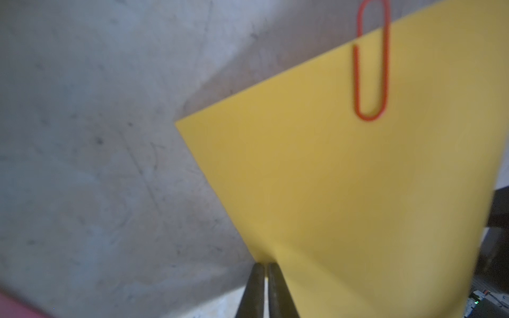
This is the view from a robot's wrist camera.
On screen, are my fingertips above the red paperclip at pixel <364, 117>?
no
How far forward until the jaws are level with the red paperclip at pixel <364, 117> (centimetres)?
1.7
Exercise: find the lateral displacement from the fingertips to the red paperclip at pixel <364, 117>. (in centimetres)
right: 4.6
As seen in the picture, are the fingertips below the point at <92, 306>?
no
